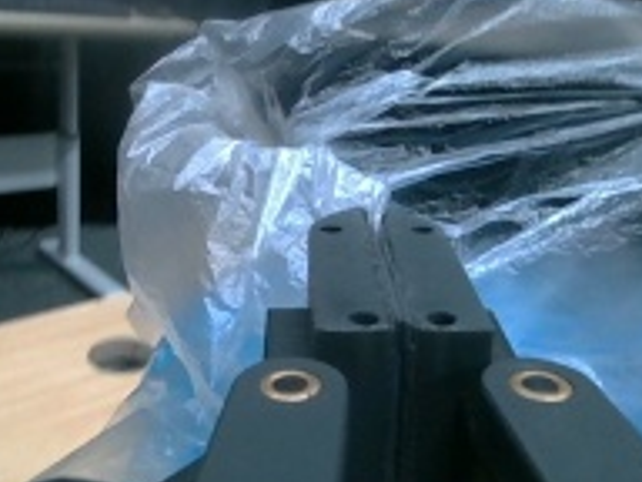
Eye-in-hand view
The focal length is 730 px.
Prompt: The spot at (8, 219) or the spot at (523, 179): which one is nearer the camera?
a) the spot at (523, 179)
b) the spot at (8, 219)
Response: a

Prompt: Distance of the spot at (282, 189) from the lens?
a) 7 cm
b) 4 cm
c) 14 cm
Response: c

Prompt: Given the spot at (533, 473) and the spot at (155, 246), return the one farther from the camera.
a) the spot at (155, 246)
b) the spot at (533, 473)
Response: a

